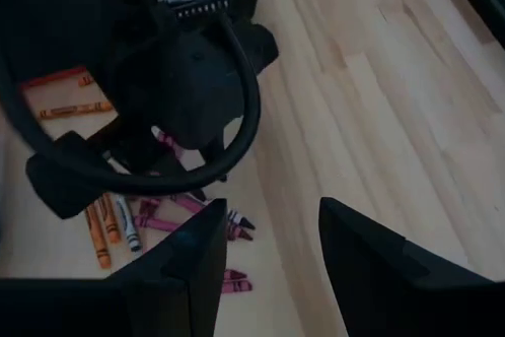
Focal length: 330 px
Trimming one side off the image so that the orange crayon at column 92, row 216 stays in, which side goes, the right or left?
Right
If I drag the orange crayon at column 92, row 216 straight toward the magenta crayon at column 232, row 286, which way does it move in the image, left or right?
Right
